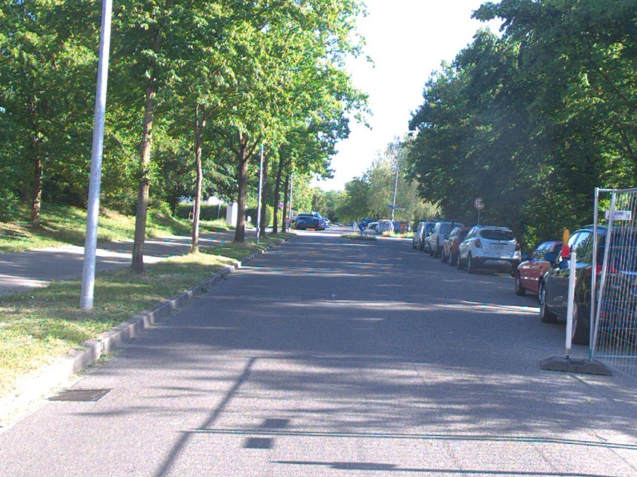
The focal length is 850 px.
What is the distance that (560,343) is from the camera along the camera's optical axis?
1157 cm

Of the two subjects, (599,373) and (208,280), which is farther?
(208,280)

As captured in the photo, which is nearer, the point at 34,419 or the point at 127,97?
the point at 34,419

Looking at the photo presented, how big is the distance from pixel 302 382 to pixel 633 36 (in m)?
15.0

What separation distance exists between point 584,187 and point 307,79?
13.0 m

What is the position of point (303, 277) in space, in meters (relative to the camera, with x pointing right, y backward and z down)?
(-0.40, -22.99, 1.00)

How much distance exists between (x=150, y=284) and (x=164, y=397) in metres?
8.92

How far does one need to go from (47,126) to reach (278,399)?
2586 centimetres

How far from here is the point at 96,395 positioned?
770 cm

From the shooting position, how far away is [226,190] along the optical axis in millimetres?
63527

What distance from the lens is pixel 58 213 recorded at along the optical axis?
4228cm

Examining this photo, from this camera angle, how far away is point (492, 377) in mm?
8580

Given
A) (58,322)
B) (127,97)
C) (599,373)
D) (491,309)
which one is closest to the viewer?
(599,373)

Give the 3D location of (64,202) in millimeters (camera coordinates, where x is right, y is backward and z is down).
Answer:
(-13989, -48042, -1901)

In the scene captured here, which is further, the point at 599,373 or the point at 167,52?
the point at 167,52

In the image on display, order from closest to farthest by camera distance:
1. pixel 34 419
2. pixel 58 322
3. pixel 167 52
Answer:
pixel 34 419 < pixel 58 322 < pixel 167 52

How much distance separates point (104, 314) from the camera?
11.7 m

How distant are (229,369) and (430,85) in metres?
57.8

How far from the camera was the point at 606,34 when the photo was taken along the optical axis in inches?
777

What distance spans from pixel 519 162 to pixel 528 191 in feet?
3.68

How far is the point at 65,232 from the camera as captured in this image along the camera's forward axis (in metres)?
35.6

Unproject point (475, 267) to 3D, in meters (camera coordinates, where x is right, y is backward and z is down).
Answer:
(5.43, -29.26, 0.96)

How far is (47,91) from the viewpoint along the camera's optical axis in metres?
29.3
